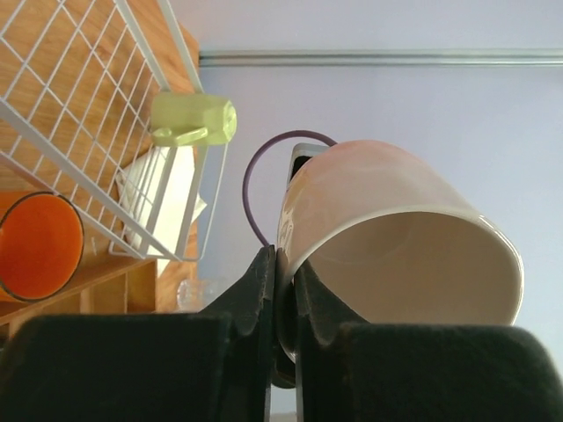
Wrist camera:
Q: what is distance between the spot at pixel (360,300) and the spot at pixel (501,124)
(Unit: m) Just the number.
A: 0.826
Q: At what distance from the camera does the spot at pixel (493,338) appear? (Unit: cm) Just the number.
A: 3.3
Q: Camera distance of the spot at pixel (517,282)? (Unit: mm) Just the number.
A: 122
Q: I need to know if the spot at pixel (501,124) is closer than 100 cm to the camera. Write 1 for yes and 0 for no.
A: 1
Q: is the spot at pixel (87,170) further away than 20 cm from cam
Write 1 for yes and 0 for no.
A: 1
